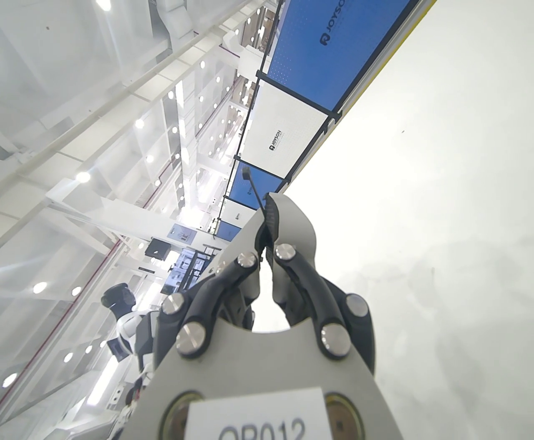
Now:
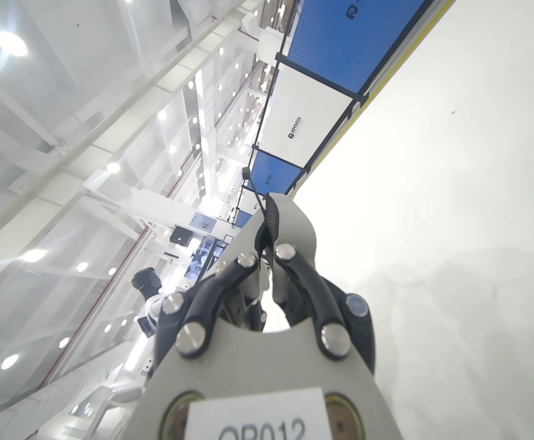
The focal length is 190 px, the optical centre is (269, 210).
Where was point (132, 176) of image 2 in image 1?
[103, 185]
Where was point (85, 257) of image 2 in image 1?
[44, 276]
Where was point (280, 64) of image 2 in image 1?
[261, 80]
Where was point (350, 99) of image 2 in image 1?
[326, 116]
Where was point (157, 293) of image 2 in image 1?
[130, 311]
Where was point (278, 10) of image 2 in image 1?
[258, 31]
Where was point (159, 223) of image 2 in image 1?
[133, 235]
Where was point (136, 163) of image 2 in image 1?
[109, 172]
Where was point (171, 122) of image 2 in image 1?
[149, 131]
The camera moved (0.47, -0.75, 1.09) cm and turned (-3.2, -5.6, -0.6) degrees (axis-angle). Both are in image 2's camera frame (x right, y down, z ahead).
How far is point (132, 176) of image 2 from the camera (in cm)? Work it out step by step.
Match in image 1: (103, 185)
Lens distortion: small
With the camera's turn undone = (103, 185) rotated by (3.2, 5.6, 0.6) degrees = (132, 175)
Disparity in y = 175 - 176 = -1 px, too small to triangulate
Depth ≈ 536.7 cm
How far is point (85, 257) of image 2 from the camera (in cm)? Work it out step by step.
Match in image 1: (44, 276)
Lens distortion: too large to triangulate
Depth ≈ 496.9 cm
